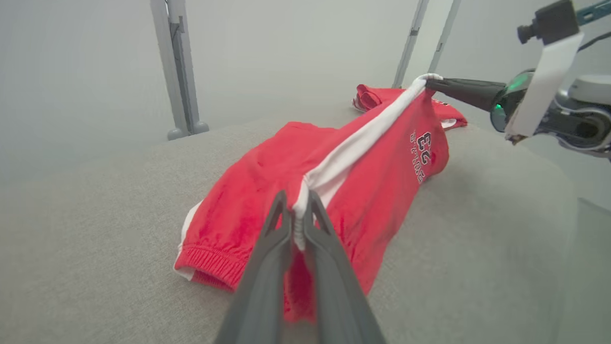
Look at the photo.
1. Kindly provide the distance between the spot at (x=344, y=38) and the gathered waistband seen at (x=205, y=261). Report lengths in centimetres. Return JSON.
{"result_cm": 92.3}
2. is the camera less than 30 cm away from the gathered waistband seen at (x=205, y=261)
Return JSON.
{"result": true}
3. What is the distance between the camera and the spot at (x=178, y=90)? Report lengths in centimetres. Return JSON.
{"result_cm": 62.6}
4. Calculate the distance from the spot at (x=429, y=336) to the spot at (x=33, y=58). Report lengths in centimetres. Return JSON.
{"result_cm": 71.3}
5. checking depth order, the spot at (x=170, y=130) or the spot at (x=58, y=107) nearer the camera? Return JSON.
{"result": "spot at (x=58, y=107)"}
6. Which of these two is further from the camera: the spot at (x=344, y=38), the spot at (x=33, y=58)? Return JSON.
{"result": "spot at (x=344, y=38)"}
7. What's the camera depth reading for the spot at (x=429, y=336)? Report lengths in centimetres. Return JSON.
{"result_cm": 18.2}
